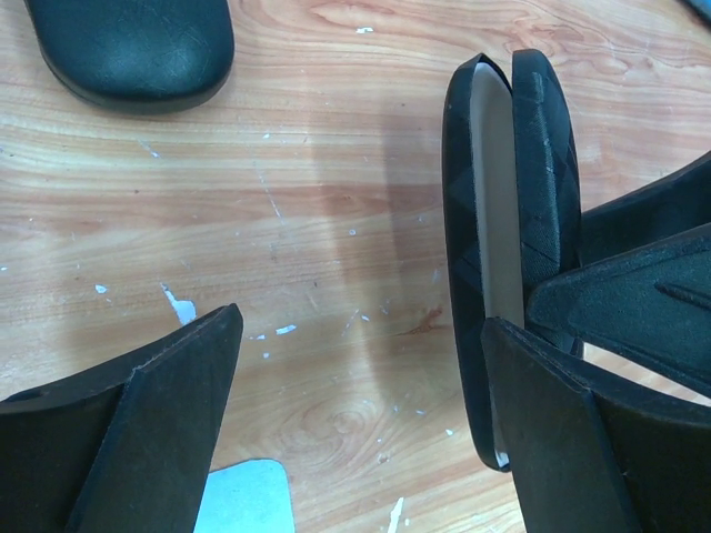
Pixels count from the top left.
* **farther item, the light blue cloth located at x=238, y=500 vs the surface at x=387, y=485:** The surface at x=387, y=485
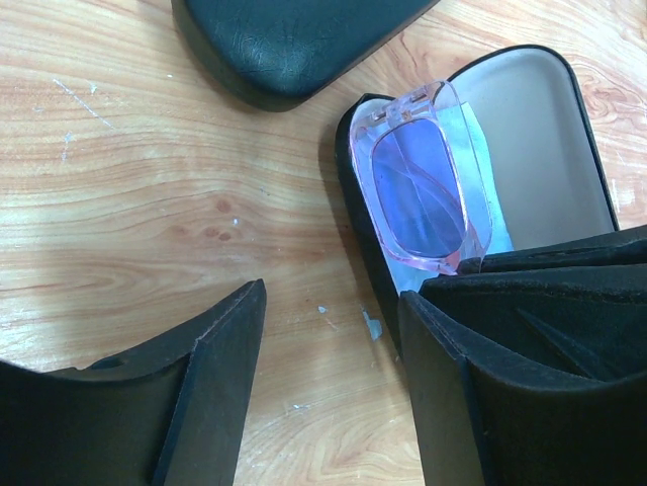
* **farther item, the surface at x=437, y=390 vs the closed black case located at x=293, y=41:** The closed black case located at x=293, y=41
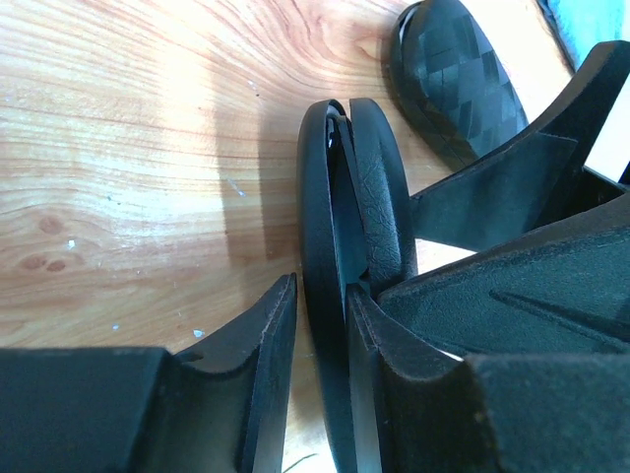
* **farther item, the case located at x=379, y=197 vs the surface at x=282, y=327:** The case located at x=379, y=197
